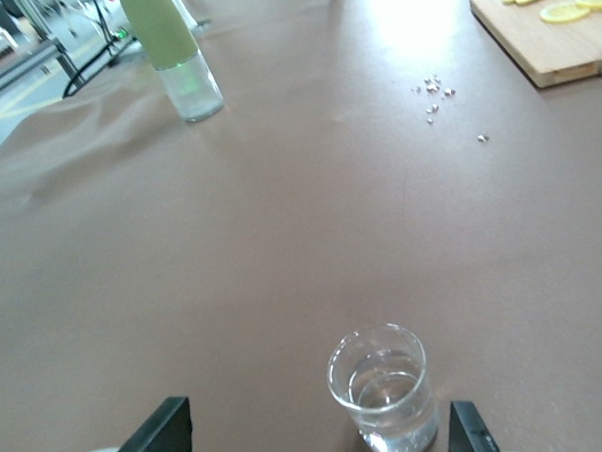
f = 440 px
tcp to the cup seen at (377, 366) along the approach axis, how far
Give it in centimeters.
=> About 11.0 centimeters.
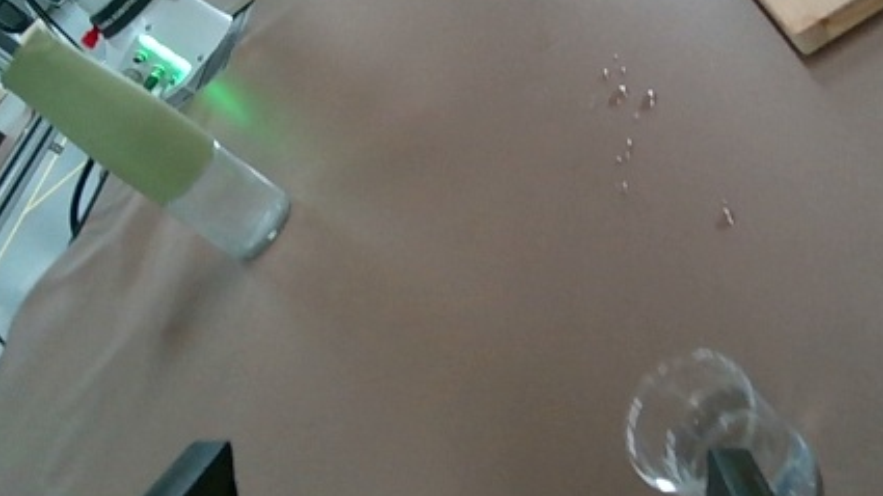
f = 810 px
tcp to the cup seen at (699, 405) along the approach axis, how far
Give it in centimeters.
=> About 16.3 centimeters.
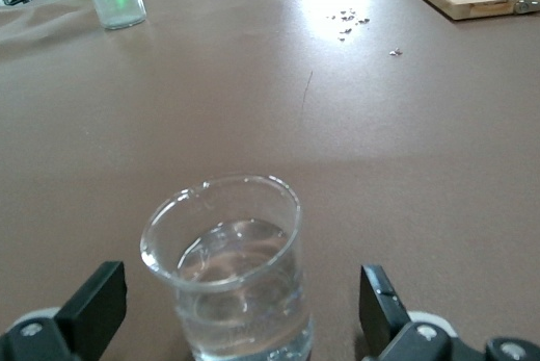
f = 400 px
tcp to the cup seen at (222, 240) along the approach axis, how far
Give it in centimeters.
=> About 2.5 centimeters.
